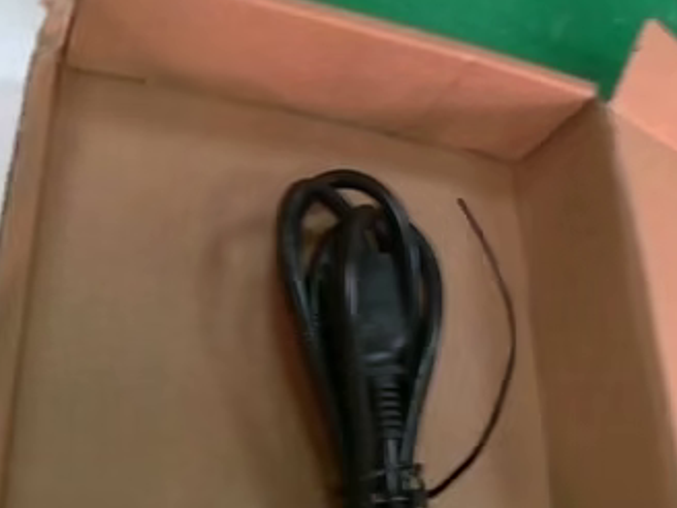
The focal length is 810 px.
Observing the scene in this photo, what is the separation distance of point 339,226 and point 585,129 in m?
0.106

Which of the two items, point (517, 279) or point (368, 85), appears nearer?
point (368, 85)

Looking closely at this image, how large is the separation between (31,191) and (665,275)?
7.97 inches

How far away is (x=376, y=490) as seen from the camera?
0.226 meters

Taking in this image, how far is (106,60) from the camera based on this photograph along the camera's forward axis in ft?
0.851

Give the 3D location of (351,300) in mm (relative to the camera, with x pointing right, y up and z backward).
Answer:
(4, -14, -240)

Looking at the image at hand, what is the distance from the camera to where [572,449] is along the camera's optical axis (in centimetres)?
27.5

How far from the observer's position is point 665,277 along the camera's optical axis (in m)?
0.274

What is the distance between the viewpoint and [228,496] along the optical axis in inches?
9.24

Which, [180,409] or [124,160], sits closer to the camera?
[180,409]

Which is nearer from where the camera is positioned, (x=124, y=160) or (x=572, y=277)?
(x=124, y=160)

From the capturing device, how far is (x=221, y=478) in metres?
0.236

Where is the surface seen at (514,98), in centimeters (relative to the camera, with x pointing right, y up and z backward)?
(6.4, 5.7, -28.9)

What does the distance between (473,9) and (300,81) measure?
4.50 inches

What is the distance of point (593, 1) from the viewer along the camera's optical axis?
0.388 m

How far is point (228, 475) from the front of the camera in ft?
0.777

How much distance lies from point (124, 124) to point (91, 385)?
0.084m
